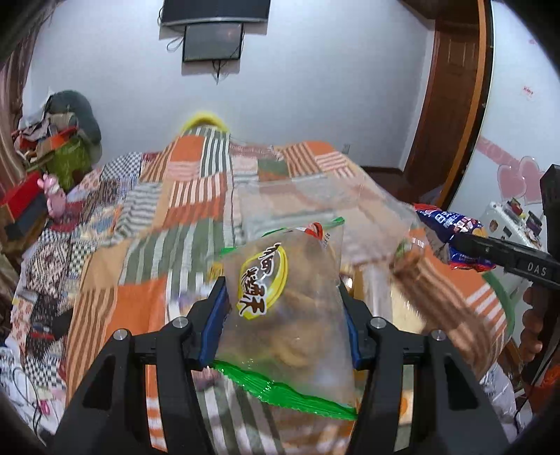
What's the range from the camera to the surface at (341, 107) in feet? Return JSON. Answer: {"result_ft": 5.3}
From this vantage point, how far off is the surface at (413, 202) in feet? Return JSON. Answer: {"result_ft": 5.9}
Work out how far the surface at (344, 302) is from the camera's viewpoint. Use feet. Return JSON. Answer: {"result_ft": 0.3}
Work out which of the surface at (413, 109) and the surface at (404, 174) is closer to the camera. Return JSON. Answer: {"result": "surface at (413, 109)"}
Which one is more distant from the lens: the surface at (130, 117) or the surface at (389, 63)? Return JSON. Answer: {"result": "surface at (389, 63)"}
Kindly provide the distance between the surface at (404, 174) and the surface at (344, 302). Use feet. Return JSON. Answer: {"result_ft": 8.5}
